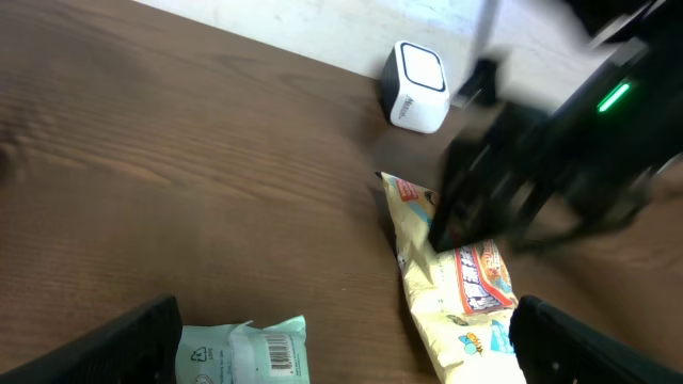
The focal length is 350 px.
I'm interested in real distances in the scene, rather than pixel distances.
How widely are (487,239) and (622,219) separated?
9.8 cm

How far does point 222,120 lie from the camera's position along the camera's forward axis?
36.8 centimetres

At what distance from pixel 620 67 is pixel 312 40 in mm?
458

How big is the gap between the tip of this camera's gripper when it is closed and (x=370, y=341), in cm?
17.8

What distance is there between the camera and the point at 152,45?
41.6 centimetres

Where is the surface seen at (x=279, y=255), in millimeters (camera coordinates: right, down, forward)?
(-52, 50, 276)

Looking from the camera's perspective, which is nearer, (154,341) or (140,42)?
(154,341)

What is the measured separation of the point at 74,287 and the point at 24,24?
32.1 centimetres

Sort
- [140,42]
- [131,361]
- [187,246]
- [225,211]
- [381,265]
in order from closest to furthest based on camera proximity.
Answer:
1. [131,361]
2. [187,246]
3. [225,211]
4. [381,265]
5. [140,42]

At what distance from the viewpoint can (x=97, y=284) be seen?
210 mm

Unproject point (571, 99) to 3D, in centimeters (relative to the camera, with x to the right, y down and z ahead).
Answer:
(12.5, -5.1, 18.9)

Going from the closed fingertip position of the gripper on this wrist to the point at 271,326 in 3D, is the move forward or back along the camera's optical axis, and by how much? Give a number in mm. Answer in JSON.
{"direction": "forward", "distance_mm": 137}

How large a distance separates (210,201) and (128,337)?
0.736ft

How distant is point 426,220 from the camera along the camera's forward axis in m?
0.302

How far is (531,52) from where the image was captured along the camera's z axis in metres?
0.607

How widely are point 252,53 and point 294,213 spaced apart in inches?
11.80

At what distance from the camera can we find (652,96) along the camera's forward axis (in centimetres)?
15.9

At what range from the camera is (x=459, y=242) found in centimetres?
21.1

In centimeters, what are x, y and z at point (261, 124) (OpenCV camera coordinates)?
(-9.2, -7.6, 38.8)

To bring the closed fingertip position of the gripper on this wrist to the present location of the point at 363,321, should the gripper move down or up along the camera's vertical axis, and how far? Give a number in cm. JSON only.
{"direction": "down", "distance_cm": 6.5}

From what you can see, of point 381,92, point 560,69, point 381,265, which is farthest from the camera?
point 560,69

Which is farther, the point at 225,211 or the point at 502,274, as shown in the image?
the point at 502,274

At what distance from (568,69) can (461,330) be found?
609 millimetres

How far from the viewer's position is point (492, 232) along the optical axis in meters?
0.187

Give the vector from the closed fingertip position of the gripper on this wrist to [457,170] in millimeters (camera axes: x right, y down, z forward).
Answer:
(68, -47, 109)

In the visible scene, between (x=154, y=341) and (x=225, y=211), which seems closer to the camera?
(x=154, y=341)

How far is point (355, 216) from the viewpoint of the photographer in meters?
0.343
